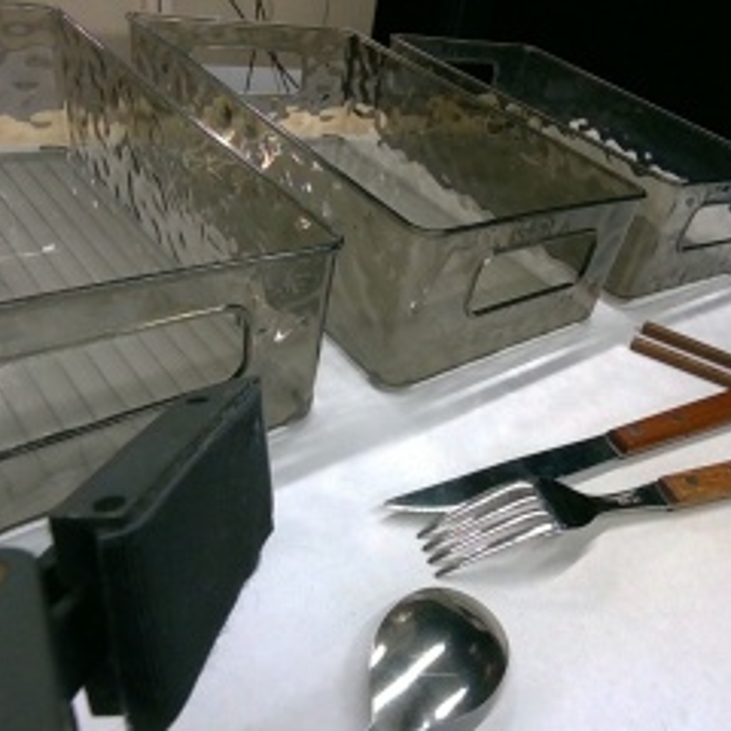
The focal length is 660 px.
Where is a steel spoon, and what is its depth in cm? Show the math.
Location: (437, 665)
Edge pixels: (370, 659), (507, 659)
Apparent span = 507 - 370 = 137 px
Actual span: about 3.9 cm
Distance from the camera = focal length * actual span / apparent span = 660 * 3.9 / 137 = 18.8 cm
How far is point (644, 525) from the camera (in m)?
0.254
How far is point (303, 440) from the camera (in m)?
0.246
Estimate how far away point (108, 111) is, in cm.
31.9
